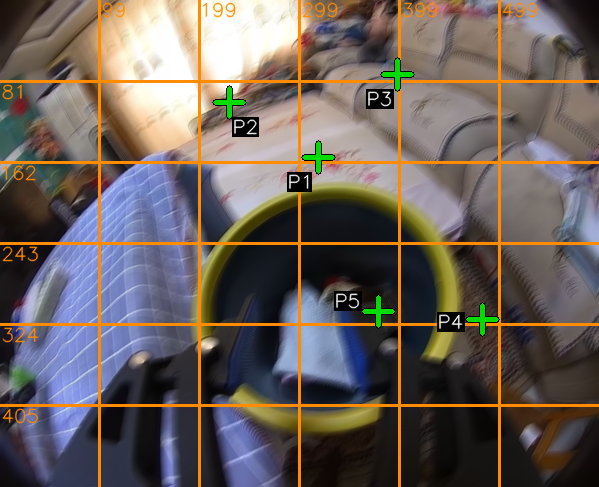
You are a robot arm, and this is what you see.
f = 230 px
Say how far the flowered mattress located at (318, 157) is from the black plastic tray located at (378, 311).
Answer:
~99.0 cm.
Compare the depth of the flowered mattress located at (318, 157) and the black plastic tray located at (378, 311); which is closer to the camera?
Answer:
The black plastic tray.
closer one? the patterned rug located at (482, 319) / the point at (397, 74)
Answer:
The patterned rug located at (482, 319).
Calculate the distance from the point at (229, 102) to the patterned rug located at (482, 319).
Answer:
~261.9 cm.
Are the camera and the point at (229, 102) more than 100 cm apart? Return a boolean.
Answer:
True
